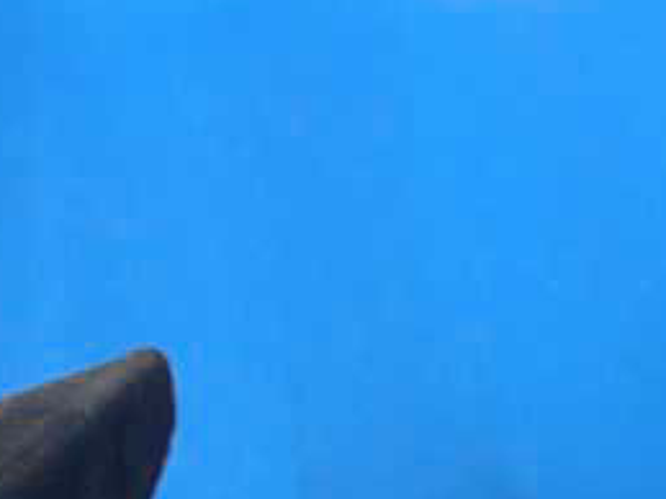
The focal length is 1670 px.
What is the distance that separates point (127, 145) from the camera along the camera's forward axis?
375 millimetres

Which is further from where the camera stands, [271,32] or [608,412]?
[271,32]

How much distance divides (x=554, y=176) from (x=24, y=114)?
0.390 feet

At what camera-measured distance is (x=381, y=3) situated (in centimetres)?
38.5

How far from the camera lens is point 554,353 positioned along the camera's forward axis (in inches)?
13.70

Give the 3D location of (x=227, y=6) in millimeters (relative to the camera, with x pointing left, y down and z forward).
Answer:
(24, -55, 387)

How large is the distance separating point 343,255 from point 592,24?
79 mm

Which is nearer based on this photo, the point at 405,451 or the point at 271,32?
the point at 405,451

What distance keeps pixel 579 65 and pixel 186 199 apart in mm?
92

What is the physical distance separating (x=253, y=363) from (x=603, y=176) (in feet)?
0.28

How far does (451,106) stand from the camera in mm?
373

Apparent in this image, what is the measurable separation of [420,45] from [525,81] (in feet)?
0.08

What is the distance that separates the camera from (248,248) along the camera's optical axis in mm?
363

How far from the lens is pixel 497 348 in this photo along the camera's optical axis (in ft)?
1.15

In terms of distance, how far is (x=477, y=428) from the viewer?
0.34 metres

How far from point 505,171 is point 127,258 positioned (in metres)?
0.08

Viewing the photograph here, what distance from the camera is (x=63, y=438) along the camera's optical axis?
0.12 metres

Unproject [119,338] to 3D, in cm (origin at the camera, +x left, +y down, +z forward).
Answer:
(4.5, 1.9, 35.7)

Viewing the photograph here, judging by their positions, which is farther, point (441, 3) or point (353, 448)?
point (441, 3)

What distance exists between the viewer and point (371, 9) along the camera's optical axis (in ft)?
1.26

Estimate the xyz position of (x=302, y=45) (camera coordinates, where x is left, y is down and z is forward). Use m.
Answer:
(0.007, -0.046, 0.382)
